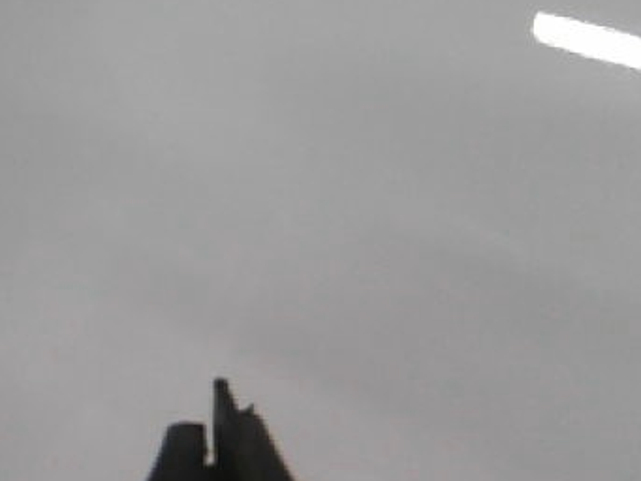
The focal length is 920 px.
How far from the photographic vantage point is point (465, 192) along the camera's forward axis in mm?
337

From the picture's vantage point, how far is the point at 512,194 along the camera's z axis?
33.3 cm

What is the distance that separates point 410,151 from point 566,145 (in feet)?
0.17

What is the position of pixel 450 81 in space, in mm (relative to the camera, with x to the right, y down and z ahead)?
(45, -55, 332)

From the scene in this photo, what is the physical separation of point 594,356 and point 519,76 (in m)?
0.10

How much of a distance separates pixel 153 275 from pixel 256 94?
8.6 cm

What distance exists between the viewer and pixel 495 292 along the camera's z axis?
0.34 meters

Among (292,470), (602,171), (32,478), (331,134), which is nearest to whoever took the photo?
(602,171)

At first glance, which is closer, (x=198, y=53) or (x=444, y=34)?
(x=444, y=34)

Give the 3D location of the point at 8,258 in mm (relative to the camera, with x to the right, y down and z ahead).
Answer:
(-137, 8, 394)

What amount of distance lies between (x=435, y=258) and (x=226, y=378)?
0.323 ft

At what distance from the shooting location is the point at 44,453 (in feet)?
1.33

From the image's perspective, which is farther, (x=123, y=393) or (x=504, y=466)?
(x=123, y=393)

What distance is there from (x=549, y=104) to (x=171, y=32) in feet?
0.47

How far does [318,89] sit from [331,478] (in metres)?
0.15

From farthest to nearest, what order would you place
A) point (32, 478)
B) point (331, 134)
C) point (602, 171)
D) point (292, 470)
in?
point (32, 478) → point (292, 470) → point (331, 134) → point (602, 171)

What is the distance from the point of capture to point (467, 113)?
1.091 ft

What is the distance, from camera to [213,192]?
14.27 inches

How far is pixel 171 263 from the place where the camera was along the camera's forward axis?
37.3 centimetres

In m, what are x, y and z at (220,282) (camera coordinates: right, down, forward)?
(-0.040, 0.017, 0.368)

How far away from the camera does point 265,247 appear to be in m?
0.36

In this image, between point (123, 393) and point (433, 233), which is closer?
point (433, 233)

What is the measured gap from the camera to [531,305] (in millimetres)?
337
